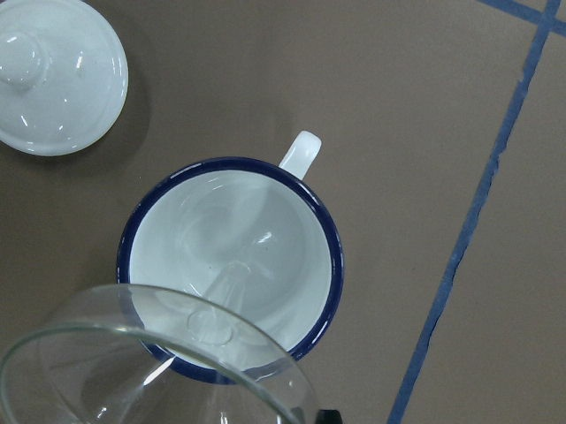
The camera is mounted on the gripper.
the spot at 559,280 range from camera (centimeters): 31
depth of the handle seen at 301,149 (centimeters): 24
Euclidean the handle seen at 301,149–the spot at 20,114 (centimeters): 19
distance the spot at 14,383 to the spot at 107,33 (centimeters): 23
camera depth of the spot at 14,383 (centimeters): 23
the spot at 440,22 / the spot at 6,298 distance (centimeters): 37
